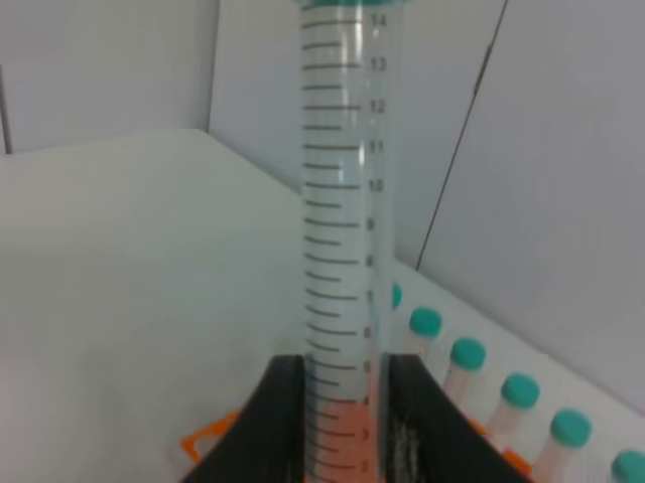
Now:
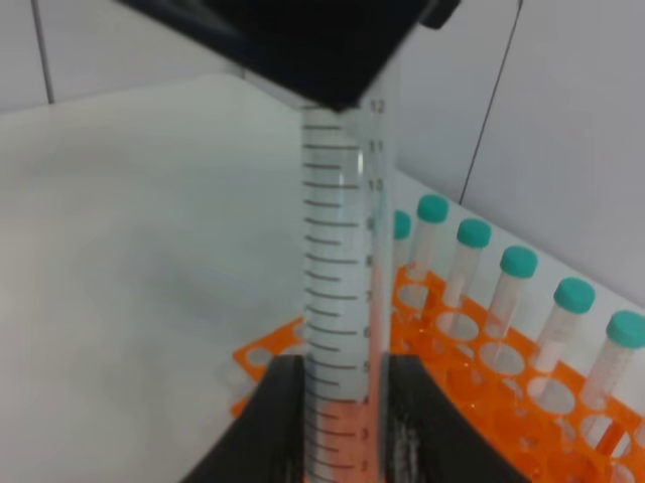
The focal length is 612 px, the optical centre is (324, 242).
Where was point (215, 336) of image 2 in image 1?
[165, 413]
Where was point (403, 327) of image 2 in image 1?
hidden
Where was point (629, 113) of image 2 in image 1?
[576, 197]
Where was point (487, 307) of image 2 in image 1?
[439, 380]
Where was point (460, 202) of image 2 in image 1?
[417, 268]
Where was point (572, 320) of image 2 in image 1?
[518, 415]
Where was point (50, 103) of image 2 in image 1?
[8, 153]
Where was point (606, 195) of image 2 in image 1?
[554, 273]
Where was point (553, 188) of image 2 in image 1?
[505, 262]
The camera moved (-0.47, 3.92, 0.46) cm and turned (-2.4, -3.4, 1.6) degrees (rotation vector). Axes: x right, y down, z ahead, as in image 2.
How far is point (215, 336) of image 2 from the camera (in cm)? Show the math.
Same point in image 1: (165, 413)
Lens distortion: small
Without the rotation = (165, 413) rotated by (2.4, 3.4, -1.6) degrees = (209, 387)
Shift in y = 387 - 336 = 51 px
Pixels from centre = 387 - 242 = 145 px
Depth = (focal length * move down - pixels from centre * move ahead) / shift = (612 * 3.92 - 145 * 0.46) / 51 = (2399.04 - 66.7) / 51 = 2332.34 / 51 = 45.7 cm
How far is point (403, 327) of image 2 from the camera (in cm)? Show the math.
Same point in image 1: hidden, so can't triangulate
Depth: about 43.2 cm
